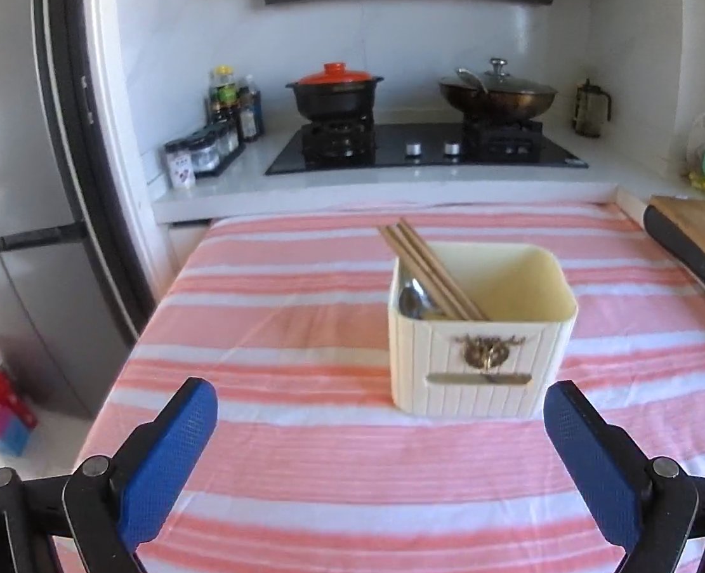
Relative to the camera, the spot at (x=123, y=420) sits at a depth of 37.5 centimetres.
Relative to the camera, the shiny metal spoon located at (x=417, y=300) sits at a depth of 37.9 centimetres.
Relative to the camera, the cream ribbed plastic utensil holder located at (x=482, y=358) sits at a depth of 30.7 centimetres.
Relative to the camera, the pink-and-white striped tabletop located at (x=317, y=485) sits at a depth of 31.4 centimetres.
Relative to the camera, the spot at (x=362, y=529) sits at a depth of 27.7 centimetres.
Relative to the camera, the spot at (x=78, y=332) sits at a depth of 93.7 centimetres.
